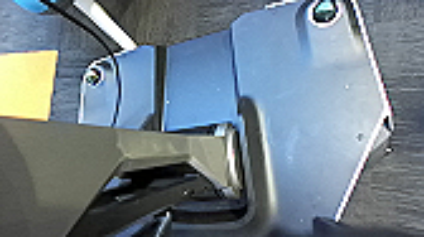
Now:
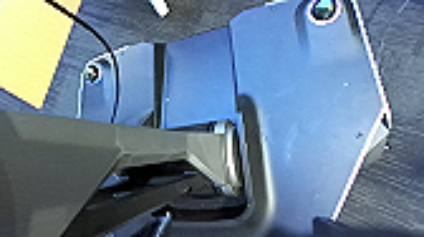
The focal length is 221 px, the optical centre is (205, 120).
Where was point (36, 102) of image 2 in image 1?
hidden
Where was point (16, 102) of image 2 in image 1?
hidden
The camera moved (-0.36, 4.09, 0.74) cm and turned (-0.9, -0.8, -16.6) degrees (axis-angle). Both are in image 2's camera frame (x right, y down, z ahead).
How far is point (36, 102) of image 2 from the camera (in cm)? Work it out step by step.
In image 1: hidden, so can't triangulate
Estimated depth ~ 100.2 cm
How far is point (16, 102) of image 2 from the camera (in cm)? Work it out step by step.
In image 1: hidden, so can't triangulate
Estimated depth ~ 100.5 cm
